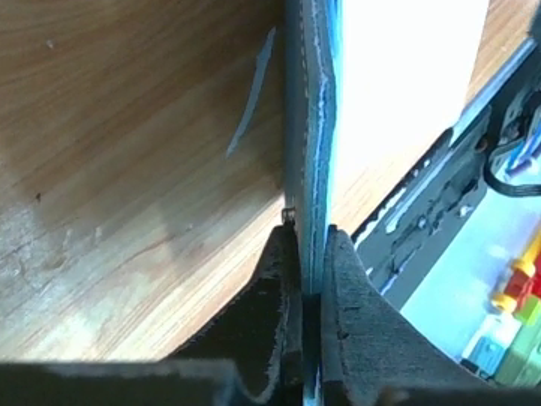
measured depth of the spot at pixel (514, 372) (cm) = 397.2
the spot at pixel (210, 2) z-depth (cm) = 13.3
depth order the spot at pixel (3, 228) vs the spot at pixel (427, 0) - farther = spot at pixel (427, 0)
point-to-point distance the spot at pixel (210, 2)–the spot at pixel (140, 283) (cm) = 7.1
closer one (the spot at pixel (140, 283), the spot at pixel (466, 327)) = spot at pixel (140, 283)
